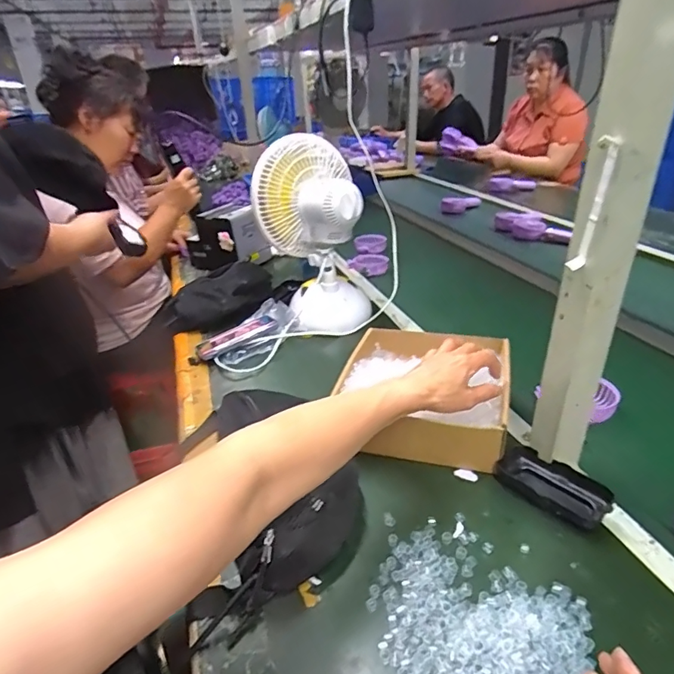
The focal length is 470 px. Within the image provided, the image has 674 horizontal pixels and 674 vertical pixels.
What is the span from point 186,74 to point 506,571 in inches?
110.86

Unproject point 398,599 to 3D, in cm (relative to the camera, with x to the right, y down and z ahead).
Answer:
(5.4, 23.1, 41.4)

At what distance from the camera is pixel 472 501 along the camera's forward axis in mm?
506

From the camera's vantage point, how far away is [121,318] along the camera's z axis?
117.4cm

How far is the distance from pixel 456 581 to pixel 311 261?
23.46 inches

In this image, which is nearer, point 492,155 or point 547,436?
point 547,436

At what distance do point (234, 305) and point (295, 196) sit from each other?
24.3 centimetres

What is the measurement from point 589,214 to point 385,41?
208.6 centimetres

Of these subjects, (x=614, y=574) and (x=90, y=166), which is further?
(x=90, y=166)

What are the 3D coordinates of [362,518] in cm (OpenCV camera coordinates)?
(2.7, 19.0, 49.3)

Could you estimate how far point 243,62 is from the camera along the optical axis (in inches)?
88.24

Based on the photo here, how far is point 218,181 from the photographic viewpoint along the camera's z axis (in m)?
2.408

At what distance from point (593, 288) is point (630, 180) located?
0.097 m

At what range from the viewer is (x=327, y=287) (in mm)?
861

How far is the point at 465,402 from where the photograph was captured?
516 millimetres

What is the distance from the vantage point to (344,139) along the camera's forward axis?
260.0cm

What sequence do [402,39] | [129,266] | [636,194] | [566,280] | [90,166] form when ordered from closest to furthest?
1. [636,194]
2. [566,280]
3. [90,166]
4. [129,266]
5. [402,39]

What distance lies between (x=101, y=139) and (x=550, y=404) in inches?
45.98

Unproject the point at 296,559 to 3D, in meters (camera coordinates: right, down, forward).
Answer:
(-0.037, 0.204, 0.431)

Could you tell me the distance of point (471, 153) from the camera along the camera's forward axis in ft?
7.237

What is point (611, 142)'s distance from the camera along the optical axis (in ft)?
1.285

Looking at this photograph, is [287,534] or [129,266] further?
[129,266]

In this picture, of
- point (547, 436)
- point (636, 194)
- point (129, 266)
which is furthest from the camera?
point (129, 266)
